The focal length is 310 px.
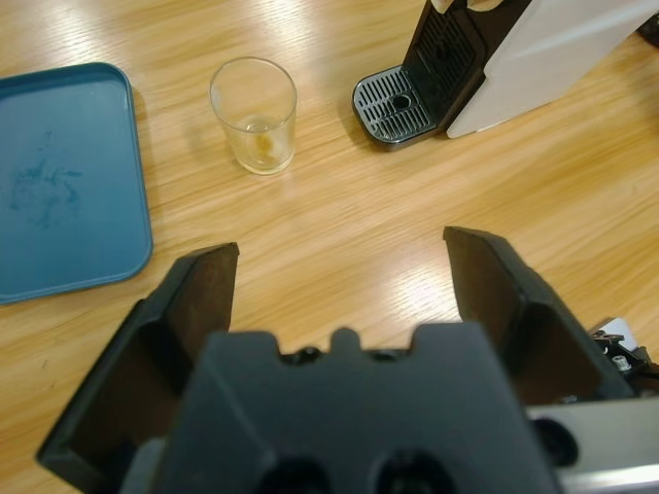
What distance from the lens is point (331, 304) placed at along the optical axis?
0.316 metres

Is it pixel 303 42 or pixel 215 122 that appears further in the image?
pixel 303 42

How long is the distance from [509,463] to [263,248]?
0.298 m

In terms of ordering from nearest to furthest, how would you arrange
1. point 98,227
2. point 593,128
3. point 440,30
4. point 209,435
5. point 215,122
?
point 209,435 → point 440,30 → point 98,227 → point 215,122 → point 593,128

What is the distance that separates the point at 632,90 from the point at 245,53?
20.68 inches

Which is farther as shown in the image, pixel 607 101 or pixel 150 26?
pixel 607 101

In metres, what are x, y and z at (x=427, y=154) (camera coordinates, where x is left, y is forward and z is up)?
(-0.107, 0.357, 0.131)

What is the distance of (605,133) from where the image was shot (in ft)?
1.289

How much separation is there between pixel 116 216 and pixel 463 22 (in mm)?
360

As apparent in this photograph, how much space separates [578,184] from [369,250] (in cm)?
27.9

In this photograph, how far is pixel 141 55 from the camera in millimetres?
335

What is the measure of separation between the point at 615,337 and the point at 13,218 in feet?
2.007

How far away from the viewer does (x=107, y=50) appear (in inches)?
13.03

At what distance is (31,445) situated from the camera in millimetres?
263

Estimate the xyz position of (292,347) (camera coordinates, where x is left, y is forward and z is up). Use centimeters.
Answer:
(4.4, 30.4, -8.0)

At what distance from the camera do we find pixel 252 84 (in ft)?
0.967

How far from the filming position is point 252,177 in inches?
12.92

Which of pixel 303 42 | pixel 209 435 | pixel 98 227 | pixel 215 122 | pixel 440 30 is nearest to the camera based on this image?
pixel 209 435

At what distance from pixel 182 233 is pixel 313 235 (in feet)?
0.434

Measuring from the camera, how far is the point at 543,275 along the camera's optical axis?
34.9cm

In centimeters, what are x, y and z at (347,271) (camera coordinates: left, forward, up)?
(-1.2, 32.3, -0.5)

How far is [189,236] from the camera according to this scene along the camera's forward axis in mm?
310

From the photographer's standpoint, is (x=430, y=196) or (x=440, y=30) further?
(x=430, y=196)
